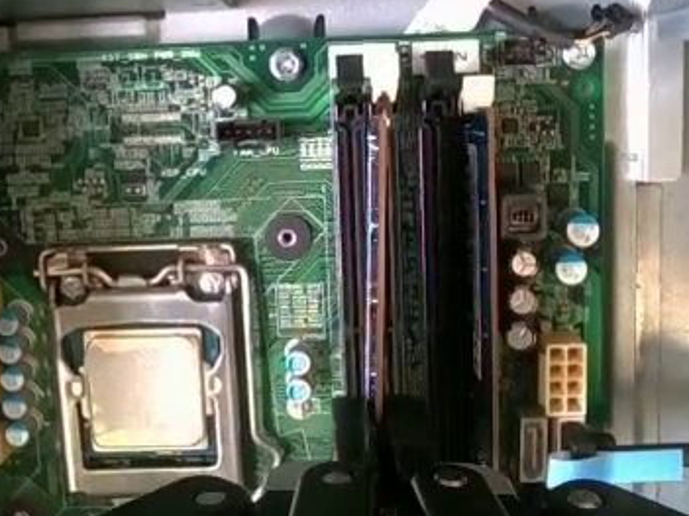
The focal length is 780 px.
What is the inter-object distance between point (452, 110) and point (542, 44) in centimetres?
3.0

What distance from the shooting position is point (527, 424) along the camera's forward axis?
0.658 ft

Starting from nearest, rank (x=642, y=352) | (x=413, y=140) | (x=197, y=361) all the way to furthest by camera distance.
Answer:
(x=413, y=140) → (x=197, y=361) → (x=642, y=352)

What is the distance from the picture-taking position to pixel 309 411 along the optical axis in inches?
8.15

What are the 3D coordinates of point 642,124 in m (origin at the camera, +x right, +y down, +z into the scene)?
(0.076, -0.034, 0.199)

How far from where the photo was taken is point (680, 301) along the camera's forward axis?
0.220m

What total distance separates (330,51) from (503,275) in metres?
0.069

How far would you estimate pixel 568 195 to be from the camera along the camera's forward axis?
19.6 centimetres

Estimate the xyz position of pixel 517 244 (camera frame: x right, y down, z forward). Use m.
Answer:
(0.042, -0.004, 0.191)

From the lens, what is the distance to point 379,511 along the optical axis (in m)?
0.124

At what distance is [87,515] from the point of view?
0.696ft

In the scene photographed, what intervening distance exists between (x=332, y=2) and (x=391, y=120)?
0.135 feet

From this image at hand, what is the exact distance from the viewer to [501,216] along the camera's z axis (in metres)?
0.190

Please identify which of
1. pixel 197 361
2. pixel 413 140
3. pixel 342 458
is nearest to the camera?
pixel 342 458

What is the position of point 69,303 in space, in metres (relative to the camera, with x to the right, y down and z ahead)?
(-0.070, 0.011, 0.197)

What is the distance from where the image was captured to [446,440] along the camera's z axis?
0.616ft

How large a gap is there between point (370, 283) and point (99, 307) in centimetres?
7.1

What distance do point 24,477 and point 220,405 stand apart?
0.191ft

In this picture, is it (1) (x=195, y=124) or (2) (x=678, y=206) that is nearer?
(1) (x=195, y=124)

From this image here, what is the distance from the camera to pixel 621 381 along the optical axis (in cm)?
21.9

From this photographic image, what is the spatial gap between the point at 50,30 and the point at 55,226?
0.164ft

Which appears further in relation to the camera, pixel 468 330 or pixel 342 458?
pixel 468 330

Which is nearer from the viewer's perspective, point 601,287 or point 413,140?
point 413,140
